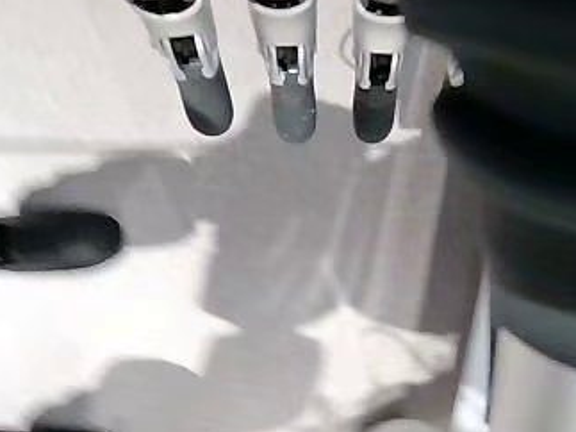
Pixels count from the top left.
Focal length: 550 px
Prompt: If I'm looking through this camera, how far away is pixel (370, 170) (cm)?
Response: Maybe 67.0 centimetres.

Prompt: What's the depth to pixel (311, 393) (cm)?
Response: Looks like 66.1 centimetres.

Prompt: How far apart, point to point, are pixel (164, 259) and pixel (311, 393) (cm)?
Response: Roughly 24.2 centimetres in a straight line.

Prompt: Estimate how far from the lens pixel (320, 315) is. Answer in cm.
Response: Close to 66.2 centimetres.

